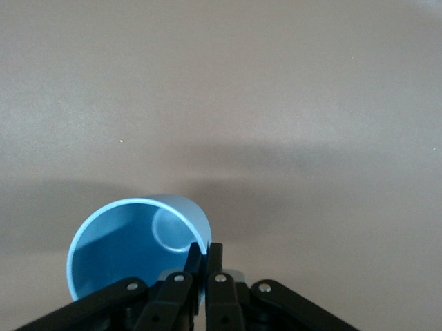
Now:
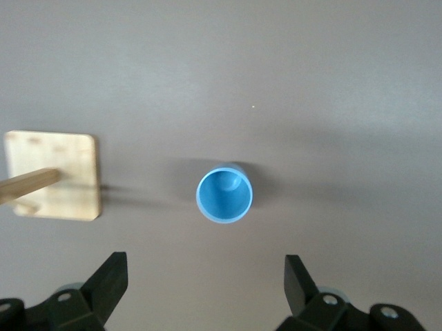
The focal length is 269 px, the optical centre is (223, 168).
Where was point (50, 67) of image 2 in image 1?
out of view
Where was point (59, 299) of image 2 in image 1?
on the gripper
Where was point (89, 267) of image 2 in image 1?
out of view
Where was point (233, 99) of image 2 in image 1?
[74, 127]
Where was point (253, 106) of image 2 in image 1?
[108, 137]
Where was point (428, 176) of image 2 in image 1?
[346, 211]
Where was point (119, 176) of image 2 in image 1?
out of view
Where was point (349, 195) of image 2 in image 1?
[261, 249]
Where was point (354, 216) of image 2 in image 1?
[270, 275]
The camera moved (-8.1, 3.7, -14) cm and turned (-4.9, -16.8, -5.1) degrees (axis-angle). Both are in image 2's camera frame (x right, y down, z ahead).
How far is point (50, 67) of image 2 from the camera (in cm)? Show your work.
Same point in image 1: out of view, so can't triangulate
Depth: about 44.7 cm
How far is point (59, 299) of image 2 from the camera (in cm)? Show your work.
Same point in image 1: it moves with the camera, so can't triangulate
Depth: about 10.4 cm
